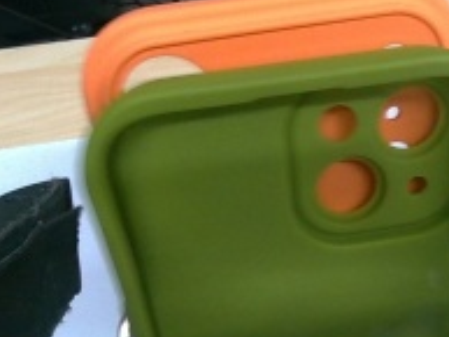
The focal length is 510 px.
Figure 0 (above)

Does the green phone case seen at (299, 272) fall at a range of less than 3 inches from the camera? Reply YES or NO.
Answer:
NO.
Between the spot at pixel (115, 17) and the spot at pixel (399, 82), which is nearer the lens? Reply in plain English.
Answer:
I'd say the spot at pixel (399, 82).
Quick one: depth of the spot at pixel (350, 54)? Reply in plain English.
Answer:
Somewhere near 3.5 inches.
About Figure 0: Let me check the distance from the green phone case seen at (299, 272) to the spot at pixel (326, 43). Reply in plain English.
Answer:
Looks like 1.9 inches.
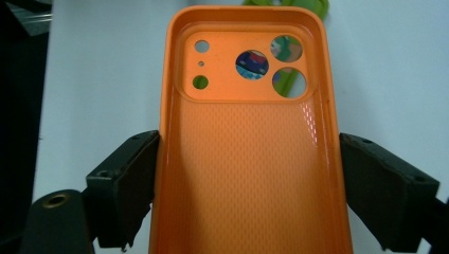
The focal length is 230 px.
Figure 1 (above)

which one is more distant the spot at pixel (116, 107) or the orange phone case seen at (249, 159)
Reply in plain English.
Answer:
My answer is the spot at pixel (116, 107).
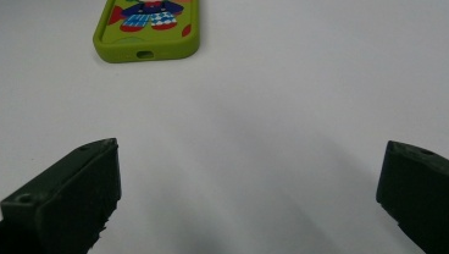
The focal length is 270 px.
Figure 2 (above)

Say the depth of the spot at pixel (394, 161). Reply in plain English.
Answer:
Maybe 3.2 inches.
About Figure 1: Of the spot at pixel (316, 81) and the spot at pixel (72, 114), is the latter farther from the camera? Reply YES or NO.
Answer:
YES.
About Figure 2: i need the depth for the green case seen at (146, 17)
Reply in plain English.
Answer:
I'd estimate 7.9 inches.
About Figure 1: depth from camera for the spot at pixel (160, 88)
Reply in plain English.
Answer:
7.9 inches from the camera.
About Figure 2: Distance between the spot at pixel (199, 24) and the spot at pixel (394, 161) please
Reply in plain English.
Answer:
Straight line: 6.3 inches.
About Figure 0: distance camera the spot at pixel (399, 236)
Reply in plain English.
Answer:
About 4.2 inches.
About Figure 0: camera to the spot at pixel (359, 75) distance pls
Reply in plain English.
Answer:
Maybe 3.3 inches.
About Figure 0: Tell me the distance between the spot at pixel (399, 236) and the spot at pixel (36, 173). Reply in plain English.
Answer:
Somewhere around 7.8 inches.
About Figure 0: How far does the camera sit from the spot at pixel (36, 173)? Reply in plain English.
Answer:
10.0 inches.
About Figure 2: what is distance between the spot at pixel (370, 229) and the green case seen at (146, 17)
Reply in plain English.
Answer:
Estimated: 7.8 inches.
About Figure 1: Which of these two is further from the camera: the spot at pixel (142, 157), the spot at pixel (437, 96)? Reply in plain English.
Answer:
Looks like the spot at pixel (437, 96).
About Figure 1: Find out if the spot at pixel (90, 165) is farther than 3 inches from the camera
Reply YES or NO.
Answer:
YES.
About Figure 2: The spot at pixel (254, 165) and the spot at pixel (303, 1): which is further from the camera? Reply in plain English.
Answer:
Farther: the spot at pixel (303, 1)
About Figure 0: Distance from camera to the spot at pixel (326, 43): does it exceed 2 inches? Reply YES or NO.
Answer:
YES.
